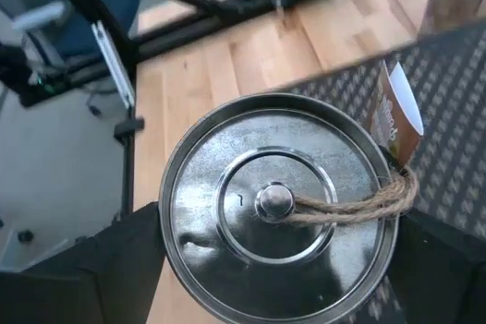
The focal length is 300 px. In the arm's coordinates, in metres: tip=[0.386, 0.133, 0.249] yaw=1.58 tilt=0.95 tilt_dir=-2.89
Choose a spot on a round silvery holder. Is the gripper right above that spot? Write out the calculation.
Round silvery holder: at (275, 147)
Spot straight below the gripper: (268, 210)
Offset right in the picture ≈ 0.007 m
Offset up in the picture ≈ 0.016 m
Picture right, in the arm's axes = (cos(yaw), sin(yaw)) = (cos(1.58), sin(1.58)) = (-0.009, 1.000)
Picture up, in the arm's axes = (-sin(yaw), cos(yaw)) = (-1.000, -0.009)
Move = offset right × picture right + offset up × picture up = 0.007 × (-0.009, 1.000) + 0.016 × (-1.000, -0.009) = (-0.016, 0.007) m
Target = tip + move = (0.386, 0.133) + (-0.016, 0.007) = (0.370, 0.140) m
Distance to move = √((-0.016)² + 0.007²) = 0.017 m
Lined up (within 0.02 m)? 0.017 < 0.02, so yes
